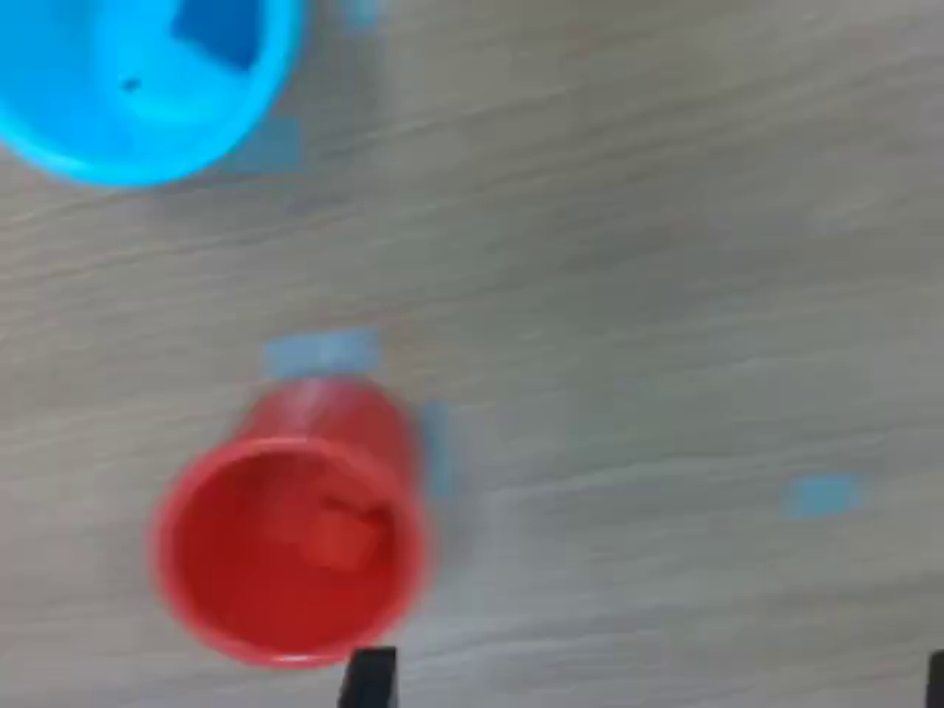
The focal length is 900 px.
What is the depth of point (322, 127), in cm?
32.9
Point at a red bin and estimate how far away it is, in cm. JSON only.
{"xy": [292, 539], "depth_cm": 38.6}
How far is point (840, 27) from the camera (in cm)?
31.4
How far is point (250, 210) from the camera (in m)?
0.341
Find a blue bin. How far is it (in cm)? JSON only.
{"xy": [126, 92], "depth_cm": 31.7}
